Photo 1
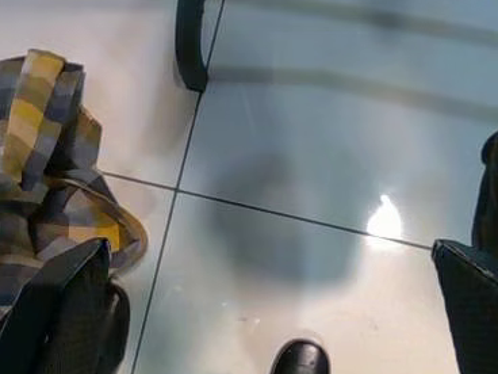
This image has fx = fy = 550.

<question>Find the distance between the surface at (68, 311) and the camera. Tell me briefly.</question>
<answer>The surface at (68, 311) sits 8.6 centimeters from the camera.</answer>
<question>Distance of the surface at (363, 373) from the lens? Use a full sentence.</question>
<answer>From the look of it, the surface at (363, 373) is 66.3 centimeters from the camera.</answer>
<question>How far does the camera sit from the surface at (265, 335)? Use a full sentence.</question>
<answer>Measured from the camera, the surface at (265, 335) is 67.7 centimeters away.</answer>
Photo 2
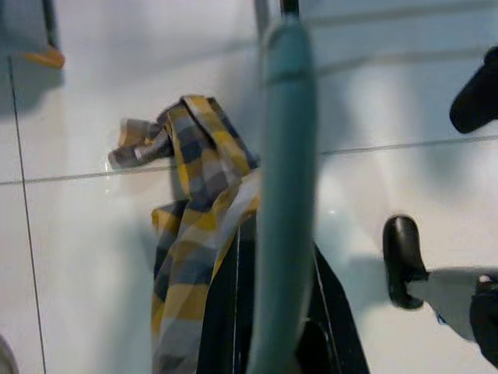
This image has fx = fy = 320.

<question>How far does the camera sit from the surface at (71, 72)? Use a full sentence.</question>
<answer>The estimated depth of the surface at (71, 72) from the camera is 66.7 centimeters.</answer>
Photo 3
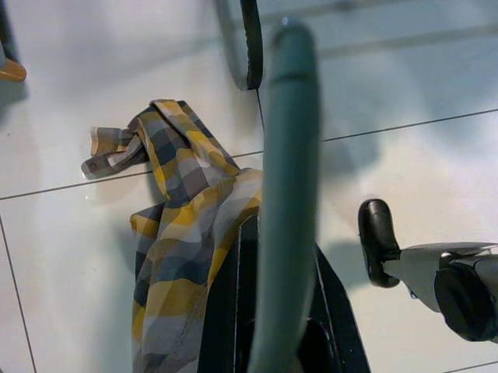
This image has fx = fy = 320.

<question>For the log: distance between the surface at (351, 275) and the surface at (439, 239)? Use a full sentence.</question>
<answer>The distance from the surface at (351, 275) to the surface at (439, 239) is 21.8 centimeters.</answer>
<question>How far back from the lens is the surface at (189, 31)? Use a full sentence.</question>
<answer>The estimated depth of the surface at (189, 31) from the camera is 65.5 centimeters.</answer>
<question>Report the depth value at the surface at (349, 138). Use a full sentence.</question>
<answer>From where the picture was taken, the surface at (349, 138) is about 68.5 centimeters away.</answer>
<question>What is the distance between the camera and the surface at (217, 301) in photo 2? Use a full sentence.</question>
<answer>The camera sees the surface at (217, 301) in photo 2 at a depth of 7.4 centimeters.</answer>
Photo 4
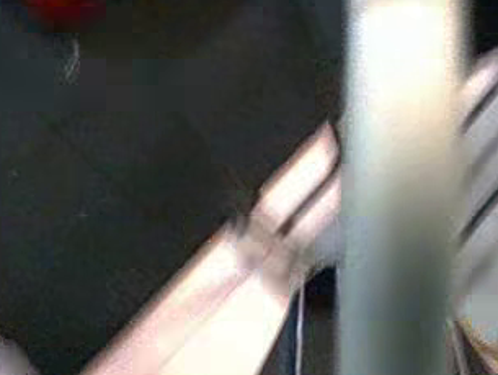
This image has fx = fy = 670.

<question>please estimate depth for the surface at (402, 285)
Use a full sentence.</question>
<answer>In camera coordinates, the surface at (402, 285) has a depth of 6.5 centimeters.</answer>
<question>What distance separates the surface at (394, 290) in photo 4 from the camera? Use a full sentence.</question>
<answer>From where the picture was taken, the surface at (394, 290) in photo 4 is about 6.5 centimeters away.</answer>
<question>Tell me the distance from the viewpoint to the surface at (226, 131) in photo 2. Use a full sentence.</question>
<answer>The distance between the lens and the surface at (226, 131) in photo 2 is 52.0 centimeters.</answer>
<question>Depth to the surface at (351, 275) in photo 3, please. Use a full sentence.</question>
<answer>The estimated depth of the surface at (351, 275) in photo 3 from the camera is 69.5 centimeters.</answer>
